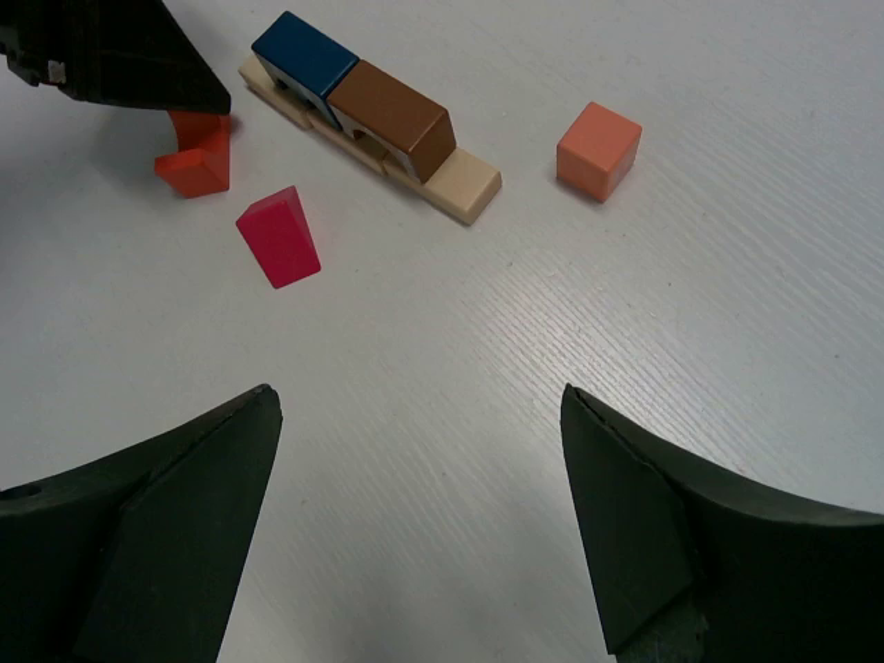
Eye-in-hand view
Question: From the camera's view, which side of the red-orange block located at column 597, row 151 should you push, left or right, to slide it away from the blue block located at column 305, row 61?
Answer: left

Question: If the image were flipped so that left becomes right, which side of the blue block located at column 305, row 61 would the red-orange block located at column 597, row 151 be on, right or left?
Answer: left

